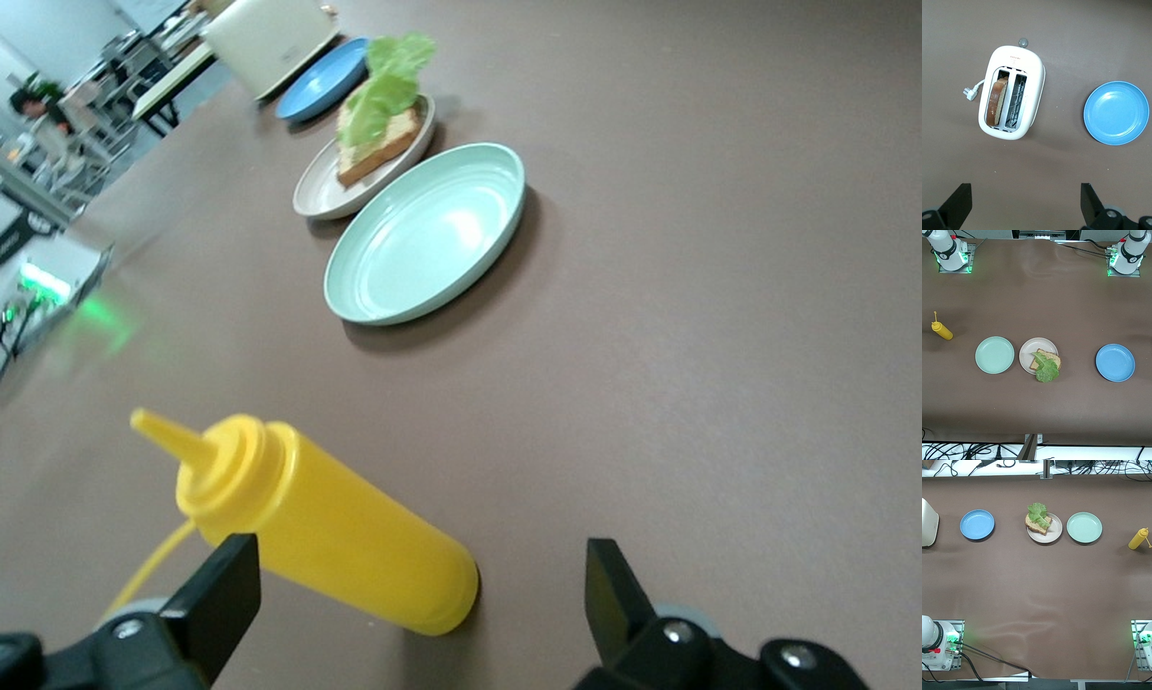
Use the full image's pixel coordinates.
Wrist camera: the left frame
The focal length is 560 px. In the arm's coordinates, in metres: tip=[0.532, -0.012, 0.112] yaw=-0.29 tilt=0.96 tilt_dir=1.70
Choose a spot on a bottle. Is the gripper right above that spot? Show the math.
Bottle: pixel (331, 525)
Where the gripper would land: (577, 637)
Error right in the image: about -0.042 m
Error up in the image: about 0.019 m
Image right, in the arm's axes = (cos(yaw), sin(yaw)) = (cos(-0.29), sin(-0.29)) = (0.958, -0.286)
Image up, in the arm's axes = (-sin(yaw), cos(yaw)) = (0.286, 0.958)
Move = error right * image right + error up * image up = -0.042 * (0.958, -0.286) + 0.019 * (0.286, 0.958) = (-0.035, 0.030) m
Goal = tip + move = (0.532, -0.012) + (-0.035, 0.030) = (0.497, 0.018) m
Distance to move = sqrt((-0.035)^2 + 0.030^2) = 0.046 m
Lined up (within 0.02 m)? 0.046 >= 0.02, so no
